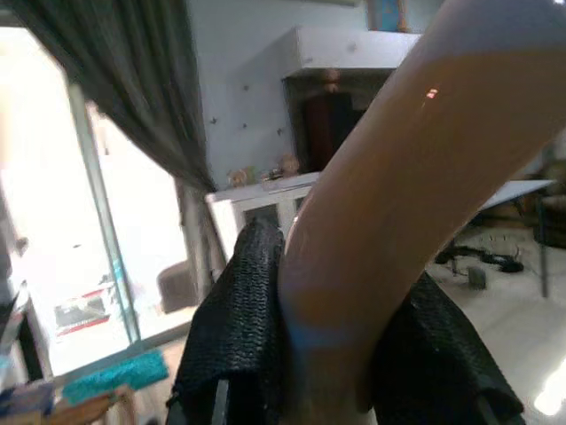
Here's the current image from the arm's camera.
* **depth at the surface at <302, 409>:** 6.4 cm
* **Euclidean distance the surface at <356, 334> to the surface at <302, 409>:** 1.6 cm
* **line length the surface at <307, 307> to the surface at <239, 248>:** 2.5 cm
* **the surface at <239, 248> camera distance:** 8.1 cm
* **camera depth of the surface at <356, 334>:** 6.2 cm
* **measured depth of the surface at <307, 307>:** 6.2 cm
* **true distance the surface at <464, 326> to the surface at <394, 334>:** 1.2 cm
